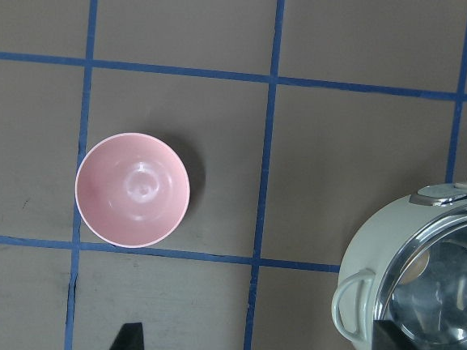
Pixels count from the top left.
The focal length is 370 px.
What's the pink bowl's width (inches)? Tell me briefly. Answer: The pink bowl: about 5.2 inches.
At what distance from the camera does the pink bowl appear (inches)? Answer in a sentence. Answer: Its depth is about 19.0 inches.
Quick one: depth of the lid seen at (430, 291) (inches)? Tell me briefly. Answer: Roughly 17.9 inches.
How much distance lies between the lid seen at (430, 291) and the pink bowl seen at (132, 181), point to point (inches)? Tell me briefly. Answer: approx 15.5 inches
